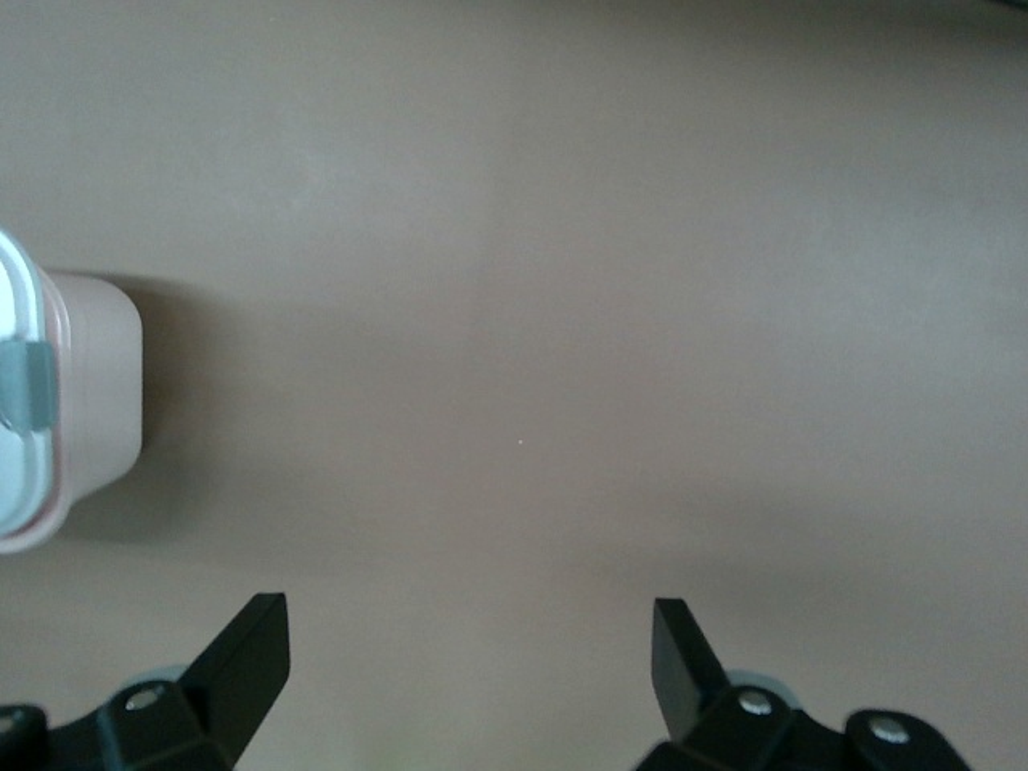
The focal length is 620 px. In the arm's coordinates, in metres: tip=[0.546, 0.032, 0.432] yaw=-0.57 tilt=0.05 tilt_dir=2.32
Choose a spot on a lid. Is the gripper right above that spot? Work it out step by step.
Lid: pixel (26, 354)
Spot straight below the gripper: (522, 403)
Gap right in the image ≈ -0.348 m
Gap up in the image ≈ 0.060 m
Image right, in the arm's axes = (cos(yaw), sin(yaw)) = (cos(-0.57), sin(-0.57)) = (0.842, -0.540)
Image up, in the arm's axes = (-sin(yaw), cos(yaw)) = (0.540, 0.842)
Move = gap right * image right + gap up * image up = -0.348 * (0.842, -0.540) + 0.060 * (0.540, 0.842) = (-0.261, 0.238) m
New position = tip + move = (0.546, 0.032) + (-0.261, 0.238) = (0.285, 0.270) m
Distance to move = sqrt((-0.261)^2 + 0.238^2) = 0.353 m
Lined up (within 0.02 m)? 0.353 >= 0.02, so no
